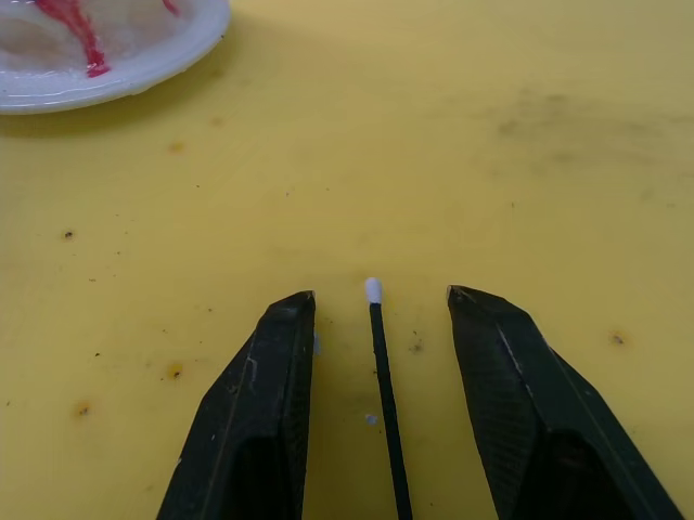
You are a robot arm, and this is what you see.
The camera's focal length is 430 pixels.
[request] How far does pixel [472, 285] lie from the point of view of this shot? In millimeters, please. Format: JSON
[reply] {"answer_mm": 109}
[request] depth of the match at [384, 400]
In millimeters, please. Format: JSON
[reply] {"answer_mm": 92}
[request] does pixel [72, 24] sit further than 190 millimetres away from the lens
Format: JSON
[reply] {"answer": false}
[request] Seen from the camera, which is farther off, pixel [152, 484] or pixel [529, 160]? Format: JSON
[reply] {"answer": "pixel [529, 160]"}
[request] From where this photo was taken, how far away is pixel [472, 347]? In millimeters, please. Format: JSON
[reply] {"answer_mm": 87}
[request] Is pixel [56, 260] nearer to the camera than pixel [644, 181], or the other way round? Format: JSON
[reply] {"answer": "pixel [56, 260]"}
